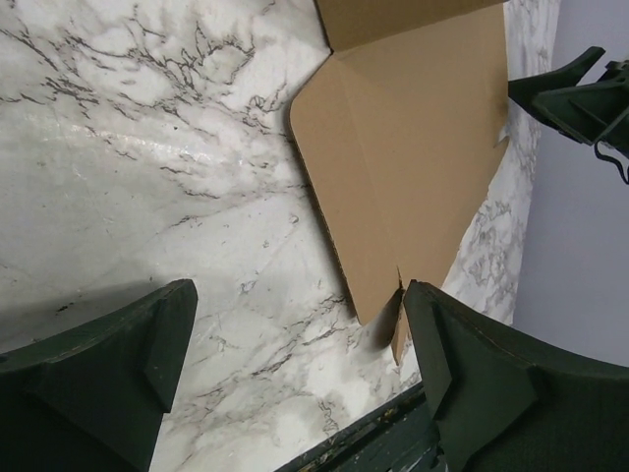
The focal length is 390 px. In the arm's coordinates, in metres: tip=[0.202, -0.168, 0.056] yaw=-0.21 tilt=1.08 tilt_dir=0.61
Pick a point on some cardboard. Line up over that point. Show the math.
Cardboard: at (398, 120)
Spot straight below the gripper: (222, 270)
Error right in the image ≈ 0.157 m
Error up in the image ≈ 0.083 m
Image right, in the arm's axes = (cos(yaw), sin(yaw)) = (cos(-0.21), sin(-0.21)) = (0.978, -0.208)
Image up, in the arm's axes = (-sin(yaw), cos(yaw)) = (0.208, 0.978)
Move = error right * image right + error up * image up = 0.157 * (0.978, -0.208) + 0.083 * (0.208, 0.978) = (0.171, 0.049) m
Target = tip + move = (0.202, -0.168) + (0.171, 0.049) = (0.373, -0.119) m
Distance to move = sqrt(0.171^2 + 0.049^2) = 0.178 m
Lined up before the move (within 0.02 m)? 0.178 >= 0.02, so no
